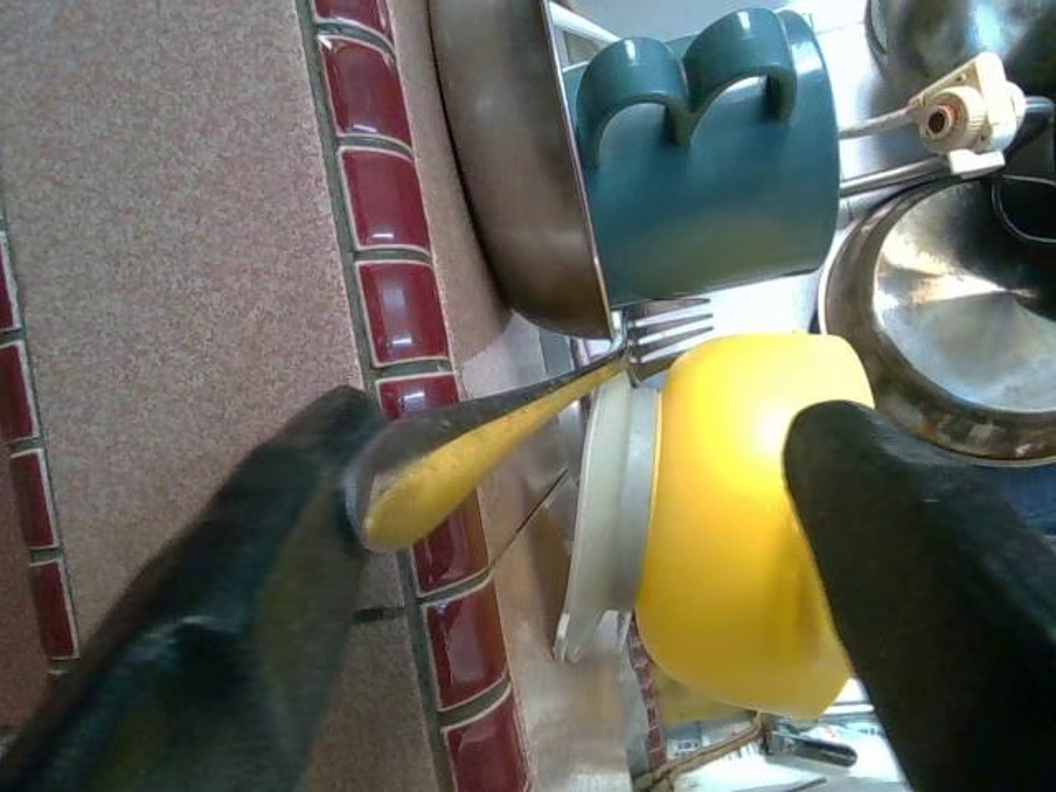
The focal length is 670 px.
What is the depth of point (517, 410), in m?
0.110
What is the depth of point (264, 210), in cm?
11.6
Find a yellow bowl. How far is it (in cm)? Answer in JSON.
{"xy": [735, 619], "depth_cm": 15.2}
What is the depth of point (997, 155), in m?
0.445
